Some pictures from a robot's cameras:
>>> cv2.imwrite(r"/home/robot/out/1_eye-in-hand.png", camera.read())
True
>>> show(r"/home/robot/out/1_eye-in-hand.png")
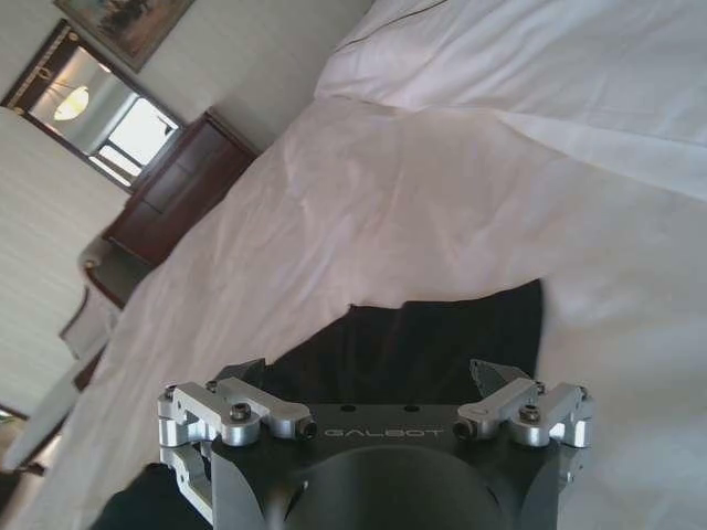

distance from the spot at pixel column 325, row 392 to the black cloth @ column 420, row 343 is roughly 12 centimeters
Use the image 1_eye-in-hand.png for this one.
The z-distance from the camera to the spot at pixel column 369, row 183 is 63 centimeters.
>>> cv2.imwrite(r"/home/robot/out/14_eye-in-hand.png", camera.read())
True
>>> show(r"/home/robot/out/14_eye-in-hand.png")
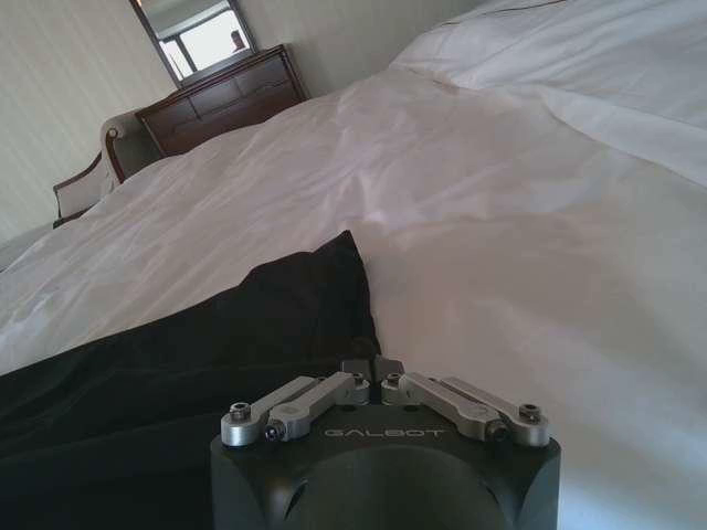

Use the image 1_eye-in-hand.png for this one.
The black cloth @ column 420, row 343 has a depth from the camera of 35 centimeters.
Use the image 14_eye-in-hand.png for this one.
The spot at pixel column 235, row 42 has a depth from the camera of 322 centimeters.
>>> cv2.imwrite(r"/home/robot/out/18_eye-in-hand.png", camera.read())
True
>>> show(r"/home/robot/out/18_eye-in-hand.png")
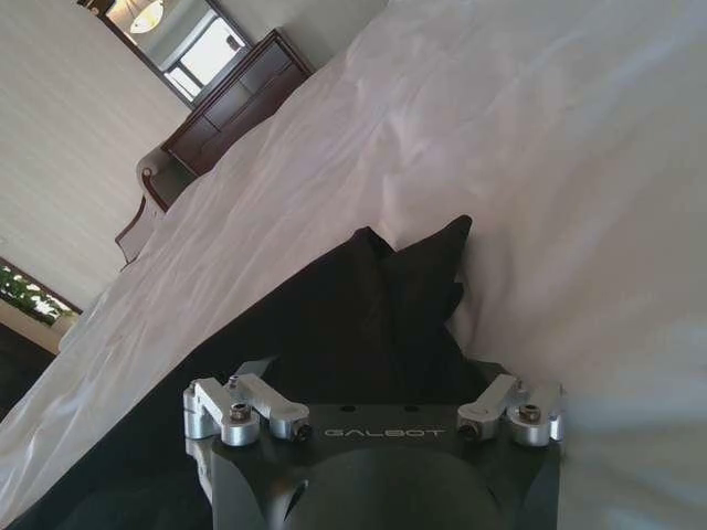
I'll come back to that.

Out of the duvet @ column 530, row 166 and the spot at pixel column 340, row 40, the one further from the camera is the spot at pixel column 340, row 40.
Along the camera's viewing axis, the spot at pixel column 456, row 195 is 28 centimeters out.
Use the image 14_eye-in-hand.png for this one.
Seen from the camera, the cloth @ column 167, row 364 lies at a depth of 35 centimeters.
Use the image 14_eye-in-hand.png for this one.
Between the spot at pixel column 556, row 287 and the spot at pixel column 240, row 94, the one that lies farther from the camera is the spot at pixel column 240, row 94.
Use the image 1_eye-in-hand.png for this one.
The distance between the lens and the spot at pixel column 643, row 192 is 28 centimeters.
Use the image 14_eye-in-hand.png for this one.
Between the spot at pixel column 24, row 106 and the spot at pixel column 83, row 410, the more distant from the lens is the spot at pixel column 24, row 106.
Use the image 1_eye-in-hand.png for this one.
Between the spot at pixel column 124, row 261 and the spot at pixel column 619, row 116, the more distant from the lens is the spot at pixel column 124, row 261.
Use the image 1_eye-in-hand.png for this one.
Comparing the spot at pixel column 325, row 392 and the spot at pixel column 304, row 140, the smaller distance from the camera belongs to the spot at pixel column 325, row 392.
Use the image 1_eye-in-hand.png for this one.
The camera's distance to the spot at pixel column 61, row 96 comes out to 299 centimeters.
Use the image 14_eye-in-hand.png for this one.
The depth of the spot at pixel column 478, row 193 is 40 centimeters.
